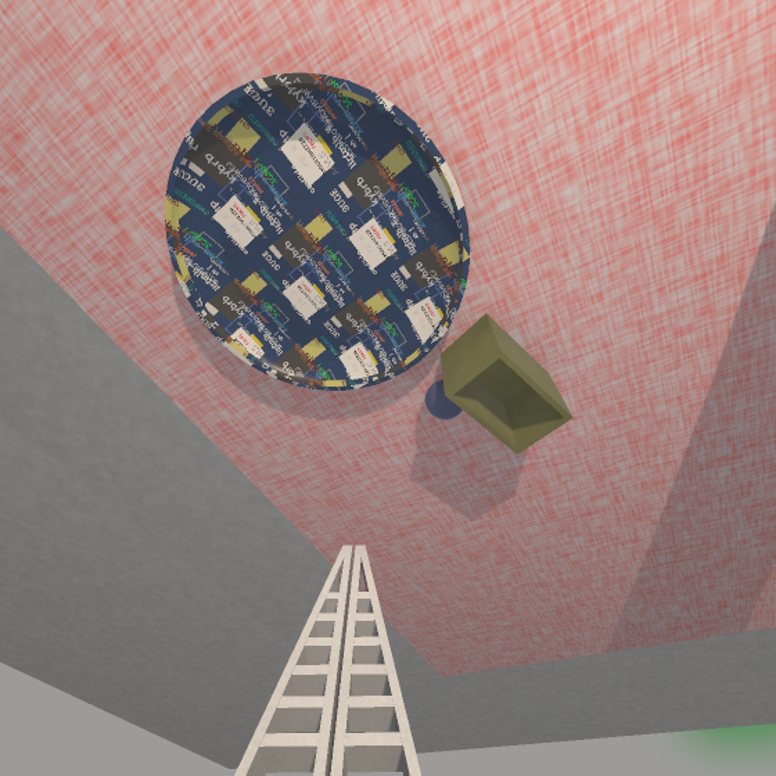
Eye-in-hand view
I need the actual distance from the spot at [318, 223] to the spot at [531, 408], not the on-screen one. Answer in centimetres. 24.9 cm.
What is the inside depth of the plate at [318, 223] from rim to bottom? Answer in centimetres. 2.1 cm.
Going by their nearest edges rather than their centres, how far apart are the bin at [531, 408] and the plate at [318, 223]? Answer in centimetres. 1.9 cm.
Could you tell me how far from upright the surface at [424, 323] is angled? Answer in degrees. 60°.
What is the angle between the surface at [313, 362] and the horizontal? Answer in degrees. 27°.
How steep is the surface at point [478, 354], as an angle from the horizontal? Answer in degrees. 90°.
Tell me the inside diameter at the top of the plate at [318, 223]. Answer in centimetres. 23.2 cm.
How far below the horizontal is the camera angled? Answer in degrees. 57°.
